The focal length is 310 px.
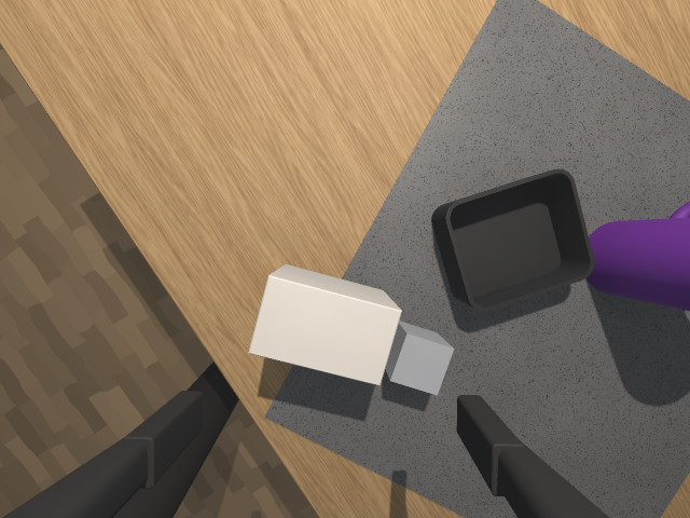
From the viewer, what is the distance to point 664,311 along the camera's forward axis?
0.285m

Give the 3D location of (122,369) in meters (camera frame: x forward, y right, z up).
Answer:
(0.885, -0.638, -0.317)

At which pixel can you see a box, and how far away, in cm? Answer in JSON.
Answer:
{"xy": [326, 324], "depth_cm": 19.5}

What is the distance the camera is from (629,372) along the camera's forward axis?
0.944ft

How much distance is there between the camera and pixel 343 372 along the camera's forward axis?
0.198 meters

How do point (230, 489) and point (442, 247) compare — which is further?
point (230, 489)

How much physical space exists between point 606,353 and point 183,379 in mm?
971

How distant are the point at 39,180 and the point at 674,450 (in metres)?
1.324

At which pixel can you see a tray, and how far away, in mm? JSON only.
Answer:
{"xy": [514, 241], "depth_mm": 270}

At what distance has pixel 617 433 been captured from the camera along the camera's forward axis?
0.958ft

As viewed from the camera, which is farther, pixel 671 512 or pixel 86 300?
pixel 86 300

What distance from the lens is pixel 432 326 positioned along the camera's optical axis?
0.276m

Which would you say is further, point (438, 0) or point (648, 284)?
point (438, 0)

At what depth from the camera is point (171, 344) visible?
0.886 m

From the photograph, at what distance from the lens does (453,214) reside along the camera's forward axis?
0.266 meters

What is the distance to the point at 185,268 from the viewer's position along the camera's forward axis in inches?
10.40

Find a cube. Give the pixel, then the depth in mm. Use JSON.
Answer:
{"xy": [418, 358], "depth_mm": 237}

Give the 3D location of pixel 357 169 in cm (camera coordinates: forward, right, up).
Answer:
(26.4, 1.1, 7.6)

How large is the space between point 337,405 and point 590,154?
0.314m

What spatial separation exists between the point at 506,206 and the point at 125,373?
41.57 inches
